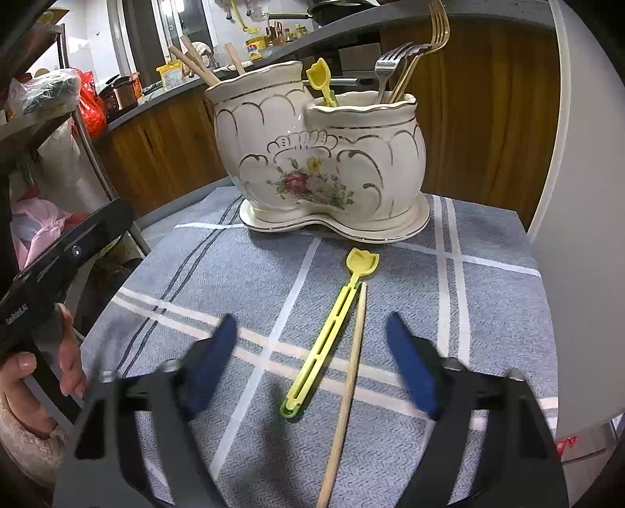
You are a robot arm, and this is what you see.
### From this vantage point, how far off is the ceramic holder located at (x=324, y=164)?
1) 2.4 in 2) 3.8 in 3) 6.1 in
3

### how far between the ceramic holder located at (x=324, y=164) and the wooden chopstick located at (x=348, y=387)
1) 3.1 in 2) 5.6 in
2

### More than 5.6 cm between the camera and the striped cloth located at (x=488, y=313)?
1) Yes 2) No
1

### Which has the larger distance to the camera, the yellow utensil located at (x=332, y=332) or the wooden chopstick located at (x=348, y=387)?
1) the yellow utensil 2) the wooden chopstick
1

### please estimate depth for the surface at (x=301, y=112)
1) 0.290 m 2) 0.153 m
2

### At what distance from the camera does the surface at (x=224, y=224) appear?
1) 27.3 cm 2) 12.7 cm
1

